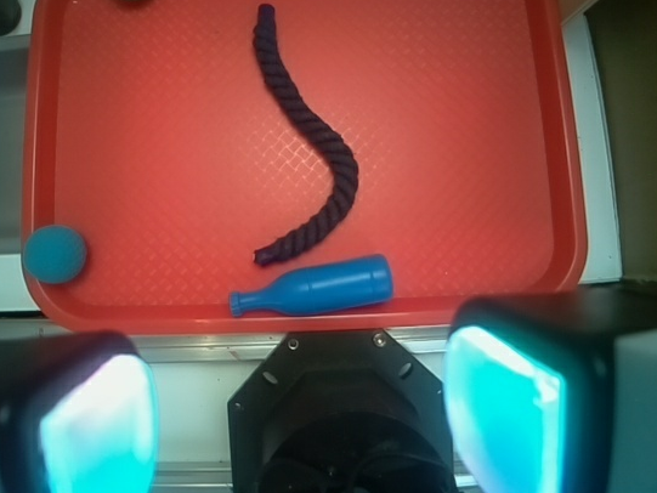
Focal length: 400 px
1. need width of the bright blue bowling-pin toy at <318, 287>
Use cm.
It measures about 3.2 centimetres.
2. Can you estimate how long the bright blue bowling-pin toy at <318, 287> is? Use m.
0.111 metres or so.
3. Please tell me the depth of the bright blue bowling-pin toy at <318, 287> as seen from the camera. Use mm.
About 268 millimetres from the camera.
